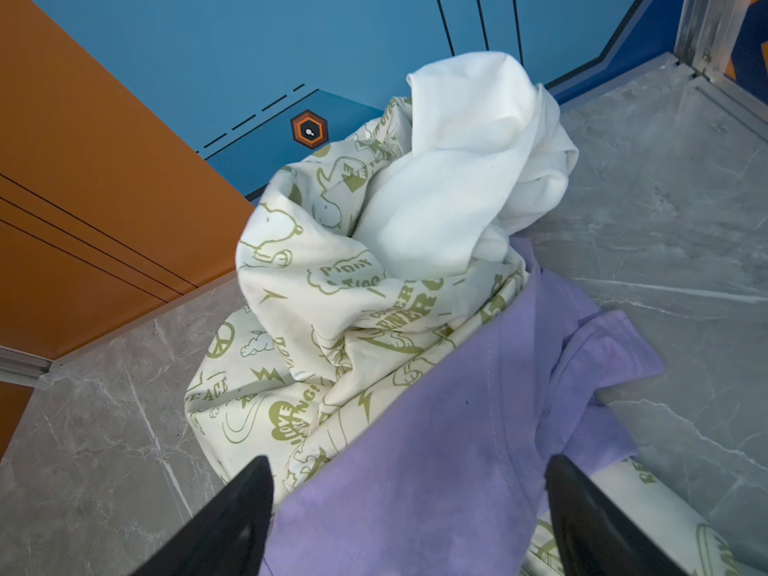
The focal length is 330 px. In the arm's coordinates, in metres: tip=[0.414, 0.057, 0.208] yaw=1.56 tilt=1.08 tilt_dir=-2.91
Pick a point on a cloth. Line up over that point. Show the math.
Cloth: pixel (421, 509)
Spot straight below the gripper: (472, 484)
Error right in the image ≈ -0.023 m
Error up in the image ≈ -0.008 m
Image right, in the arm's axes = (cos(yaw), sin(yaw)) = (cos(1.56), sin(1.56)) = (0.011, 1.000)
Image up, in the arm's axes = (-sin(yaw), cos(yaw)) = (-1.000, 0.011)
Move = error right * image right + error up * image up = -0.023 * (0.011, 1.000) + (-0.008) * (-1.000, 0.011) = (0.008, -0.023) m
New position = tip + move = (0.414, 0.057) + (0.008, -0.023) = (0.422, 0.034) m
Distance to move = sqrt(0.008^2 + (-0.023)^2) = 0.024 m
Lined up already (within 0.02 m)? 0.024 >= 0.02, so no
